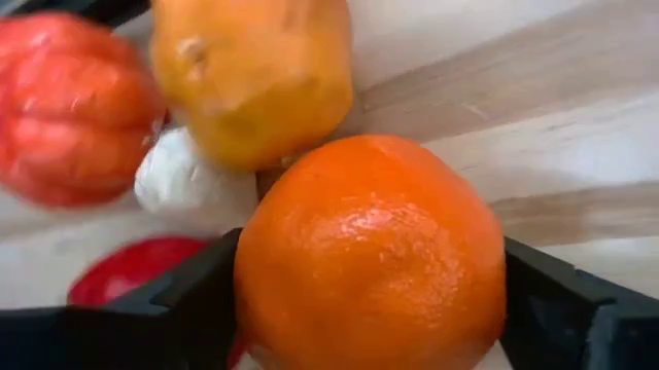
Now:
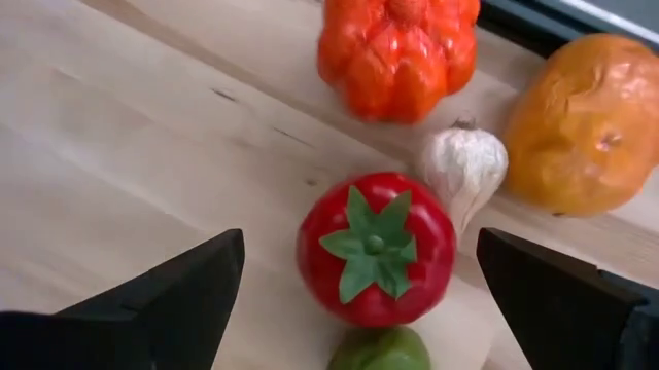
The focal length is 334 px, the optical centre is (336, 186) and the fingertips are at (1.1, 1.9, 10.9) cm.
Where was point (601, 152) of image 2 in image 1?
[201, 80]
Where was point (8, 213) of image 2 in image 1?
out of view
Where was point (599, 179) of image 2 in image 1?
[228, 109]
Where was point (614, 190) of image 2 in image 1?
[256, 105]
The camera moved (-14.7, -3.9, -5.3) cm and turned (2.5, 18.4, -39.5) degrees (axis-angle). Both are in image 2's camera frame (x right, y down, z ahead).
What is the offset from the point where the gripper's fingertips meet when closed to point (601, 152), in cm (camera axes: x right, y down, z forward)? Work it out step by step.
In image 1: (201, 80)
Lens distortion: small
With the camera's turn undone = (201, 80) rotated by (-2.5, -18.4, 39.5) degrees = (184, -28)
Disparity in x = 184 - 601 = -417 px
Pixels from centre = 184 - 336 = -152 px
Depth = (focal length * move right - pixels from centre * move ahead) / disparity = (334 * (-14.7) - (-152) * (-5.3)) / (-417) = (-4909.8 - 805.6) / (-417) = -5715.4 / (-417) = 13.7 cm
Right of the camera = (x - centre x) * depth / focal length = (601 - 336) * 13.7 / 334 = 10.9 cm
Down from the camera = (y - centre y) * depth / focal length = (152 - 186) * 13.7 / 334 = -1.4 cm
Offset = (right, down, depth) - fingertips = (10.9, -1.4, 13.7) - (1.1, 1.9, 10.9) = (9.8, -3.3, 2.8) cm
Would closing now pinch that exact spot? no
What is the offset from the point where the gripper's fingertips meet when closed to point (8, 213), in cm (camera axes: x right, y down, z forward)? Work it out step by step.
In image 1: out of view, so can't triangulate
Depth by eye ~ 19.0 cm
Right of the camera ~ -18.9 cm
Down from the camera ~ 1.6 cm
Offset = (right, down, depth) - fingertips = (-18.9, 1.6, 19.0) - (1.1, 1.9, 10.9) = (-20.0, -0.3, 8.1) cm
Would closing now pinch that exact spot? no
